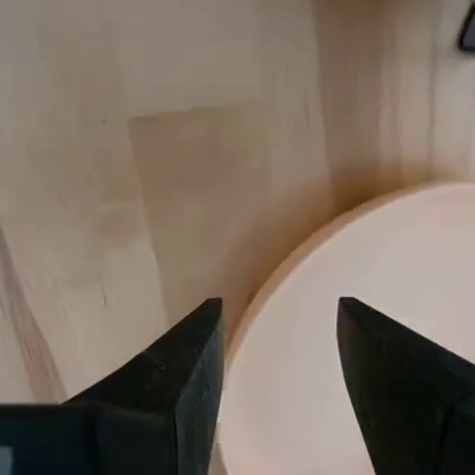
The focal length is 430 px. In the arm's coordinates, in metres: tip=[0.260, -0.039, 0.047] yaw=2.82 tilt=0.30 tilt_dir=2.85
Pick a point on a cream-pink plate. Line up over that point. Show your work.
Cream-pink plate: at (421, 304)
Where the gripper would land: (227, 236)
Gap right in the image ≈ 0.097 m
Gap up in the image ≈ -0.046 m
Image right, in the arm's axes = (cos(yaw), sin(yaw)) = (cos(2.82), sin(2.82)) = (-0.949, 0.316)
Image up, in the arm's axes = (-sin(yaw), cos(yaw)) = (-0.316, -0.949)
Move = gap right × image right + gap up × image up = 0.097 × (-0.949, 0.316) + (-0.046) × (-0.316, -0.949) = (-0.078, 0.074) m
Target = tip + move = (0.260, -0.039) + (-0.078, 0.074) = (0.182, 0.035) m
Length of the move = √((-0.078)² + 0.074²) = 0.108 m
Already lined up (within 0.02 m)? 0.108 ≥ 0.02, so no
